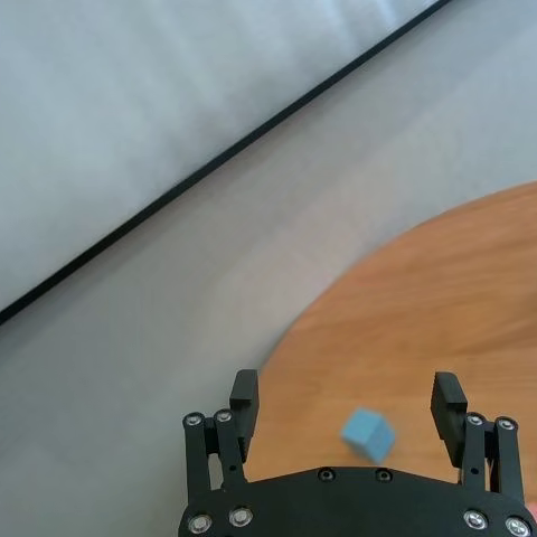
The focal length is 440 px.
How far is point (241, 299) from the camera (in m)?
0.59
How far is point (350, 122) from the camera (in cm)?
65.0
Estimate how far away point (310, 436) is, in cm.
43.7
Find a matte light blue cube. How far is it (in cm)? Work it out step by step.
Position in the image: (366, 431)
Opposite edges: (348, 421), (389, 447)
Size in the image = √((389 − 348)² + (447 − 421)²) = 49 px
Actual size ≈ 4.1 cm
Depth = focal length × actual size ÷ size in the image = 440 × 4.1 ÷ 49 = 36.8 cm
